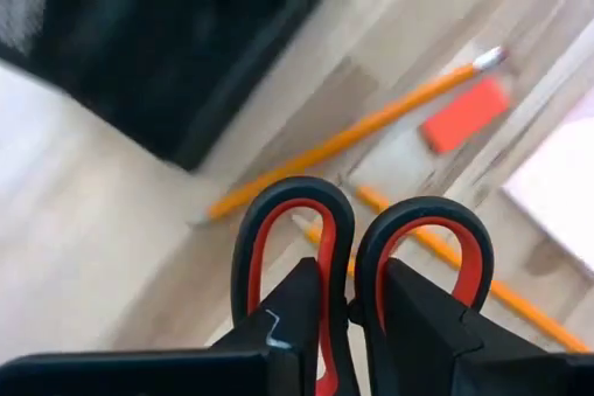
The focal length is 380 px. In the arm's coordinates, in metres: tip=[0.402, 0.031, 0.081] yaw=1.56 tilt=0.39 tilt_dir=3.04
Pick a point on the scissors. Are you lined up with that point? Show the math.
Scissors: pixel (298, 192)
Going straight down, the gripper lands at: (360, 279)
Error right in the image ≈ -0.017 m
Error up in the image ≈ 0.024 m
Image right, in the arm's axes = (cos(yaw), sin(yaw)) = (cos(1.56), sin(1.56)) = (0.011, 1.000)
Image up, in the arm's axes = (-sin(yaw), cos(yaw)) = (-1.000, 0.011)
Move = error right · image right + error up · image up = -0.017 · (0.011, 1.000) + 0.024 · (-1.000, 0.011) = (-0.024, -0.017) m
New position = tip + move = (0.402, 0.031) + (-0.024, -0.017) = (0.378, 0.014) m
Distance to move = √((-0.024)² + (-0.017)²) = 0.029 m
Lined up (within 0.02 m)? 0.029 ≥ 0.02, so no
